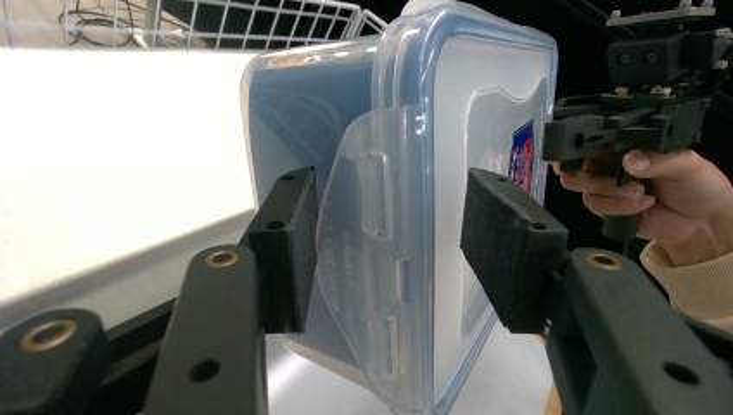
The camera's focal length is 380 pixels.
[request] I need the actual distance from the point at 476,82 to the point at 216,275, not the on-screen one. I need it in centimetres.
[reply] 12.9
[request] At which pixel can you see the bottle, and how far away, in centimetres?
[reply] Not in view
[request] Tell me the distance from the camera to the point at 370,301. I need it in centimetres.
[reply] 12.6
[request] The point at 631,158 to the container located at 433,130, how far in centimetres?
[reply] 19.9
